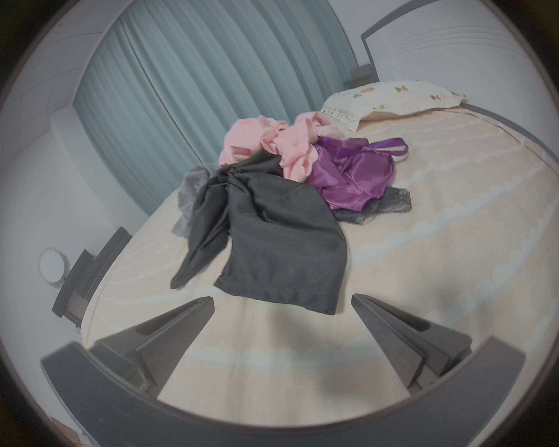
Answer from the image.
Quick one: depth of the point at (x=200, y=148)? Use a full sentence. Answer: The camera's distance to the point at (x=200, y=148) comes out to 134.8 cm.
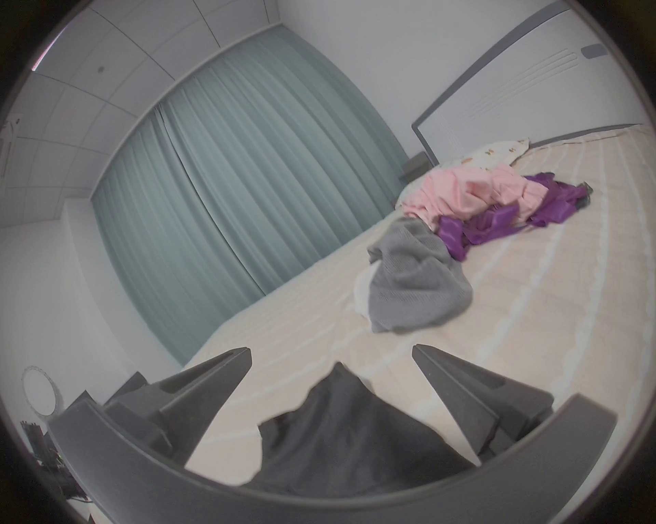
Quick one: depth of the point at (x=355, y=196)? Use a full sentence. Answer: The camera's distance to the point at (x=355, y=196) comes out to 136.3 cm.
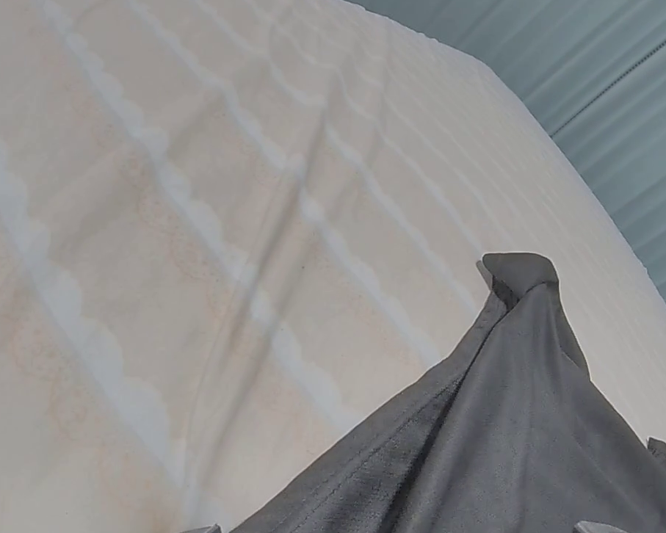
Quick one: depth of the point at (x=592, y=490)? Use a full sentence. Answer: The camera's distance to the point at (x=592, y=490) comes out to 21.9 cm.
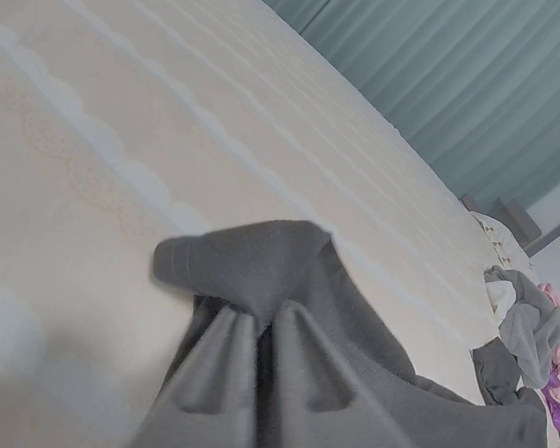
Quick one: depth of the point at (x=153, y=83)? Use a full sentence. Answer: The camera's distance to the point at (x=153, y=83) comes out to 15.0 cm.
